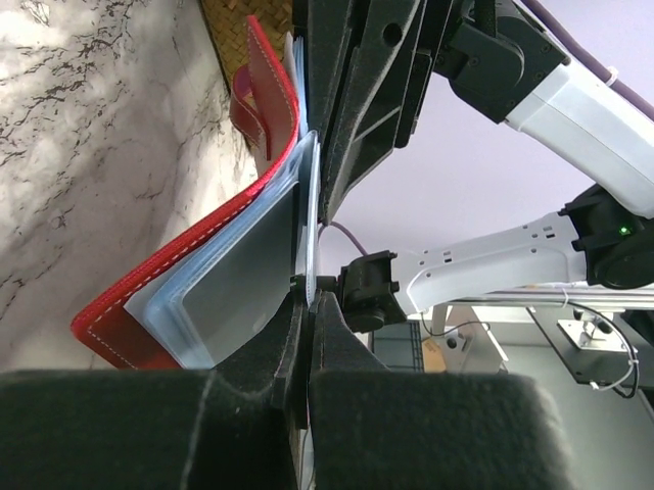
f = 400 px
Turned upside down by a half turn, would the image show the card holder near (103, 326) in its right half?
yes
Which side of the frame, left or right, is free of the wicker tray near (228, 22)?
right
